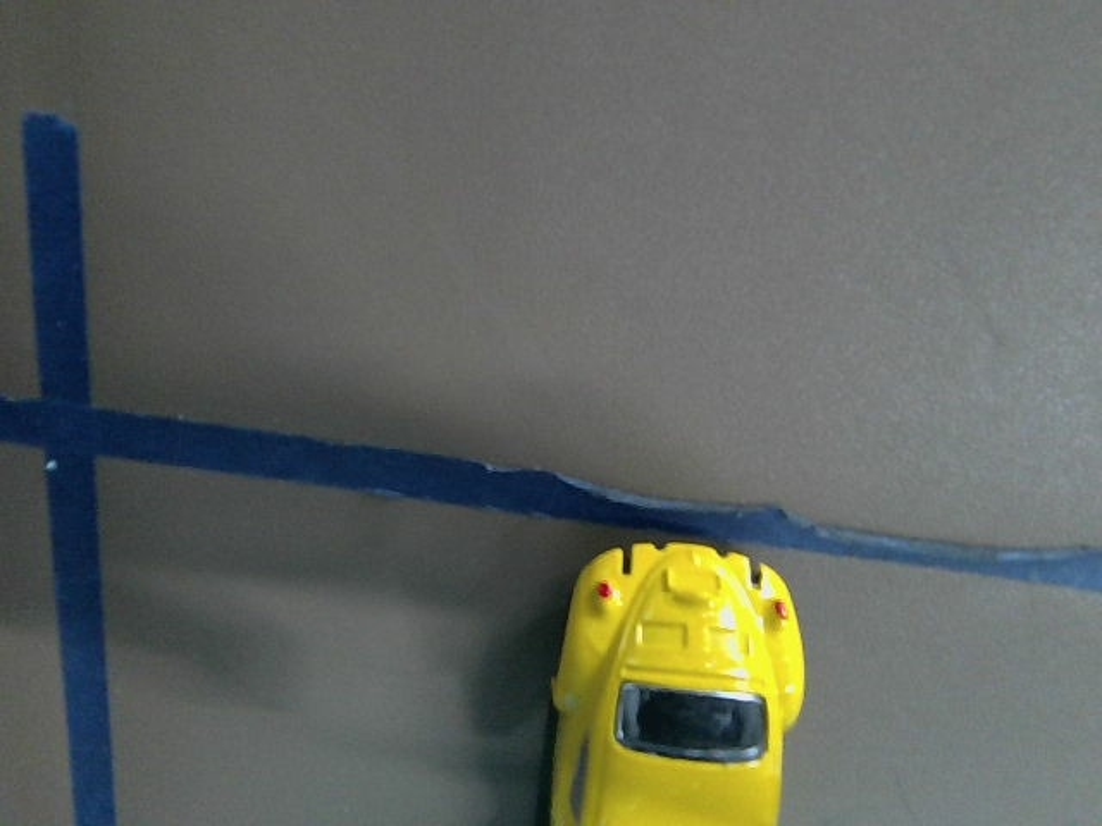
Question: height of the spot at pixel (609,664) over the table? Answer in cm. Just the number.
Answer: 2.7

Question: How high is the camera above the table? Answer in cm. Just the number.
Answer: 14.9

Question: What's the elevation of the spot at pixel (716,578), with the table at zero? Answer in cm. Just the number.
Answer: 1.8

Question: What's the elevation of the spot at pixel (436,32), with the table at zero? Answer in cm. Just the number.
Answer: 0.0

